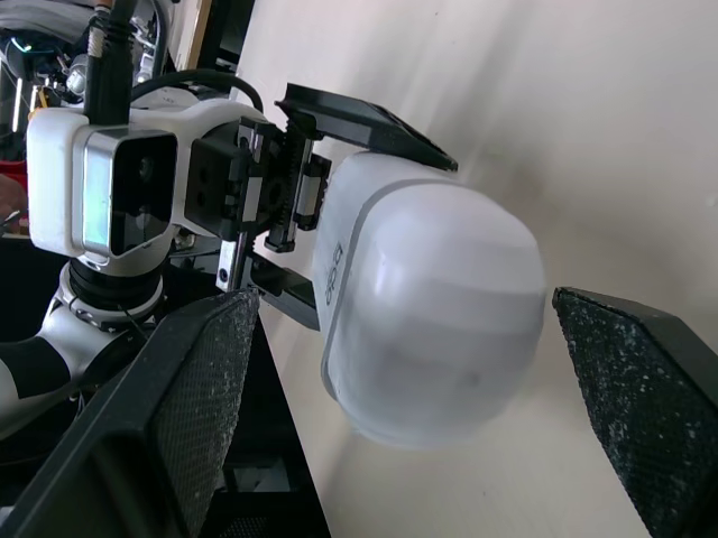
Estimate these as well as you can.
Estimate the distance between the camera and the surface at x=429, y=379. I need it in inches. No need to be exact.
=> The surface at x=429, y=379 sits about 4 in away.
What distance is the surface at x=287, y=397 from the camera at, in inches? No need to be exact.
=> About 13 in.
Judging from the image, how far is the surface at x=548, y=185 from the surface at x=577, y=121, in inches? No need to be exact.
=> Just about 1 in.
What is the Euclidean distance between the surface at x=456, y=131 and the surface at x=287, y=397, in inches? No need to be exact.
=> 9 in
